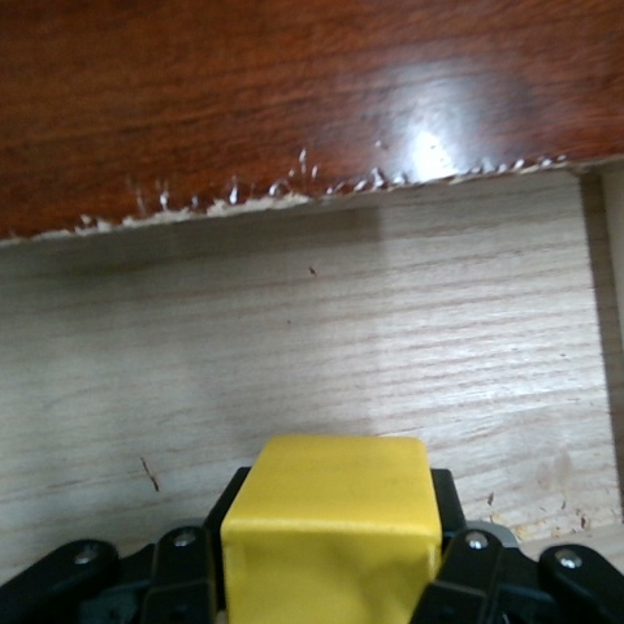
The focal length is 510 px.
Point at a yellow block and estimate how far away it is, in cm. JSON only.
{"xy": [332, 525], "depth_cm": 10.6}
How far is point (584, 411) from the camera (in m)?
0.211
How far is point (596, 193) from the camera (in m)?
0.211
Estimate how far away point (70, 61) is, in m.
0.107
